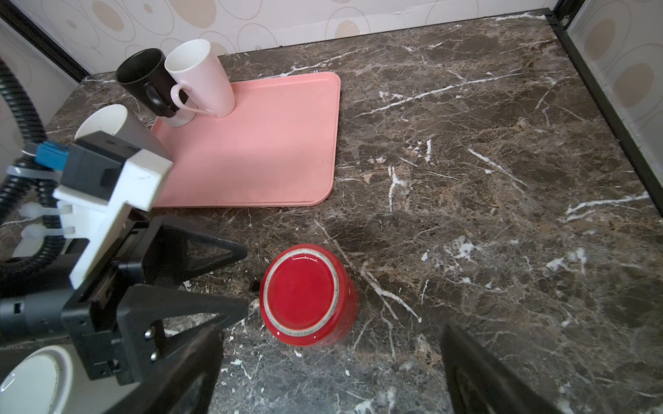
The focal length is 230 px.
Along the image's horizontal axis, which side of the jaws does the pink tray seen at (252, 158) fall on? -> left
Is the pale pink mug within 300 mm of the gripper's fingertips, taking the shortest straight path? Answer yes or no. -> no
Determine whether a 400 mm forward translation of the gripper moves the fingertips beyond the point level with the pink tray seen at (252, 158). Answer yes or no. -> yes
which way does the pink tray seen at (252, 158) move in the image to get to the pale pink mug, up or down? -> up
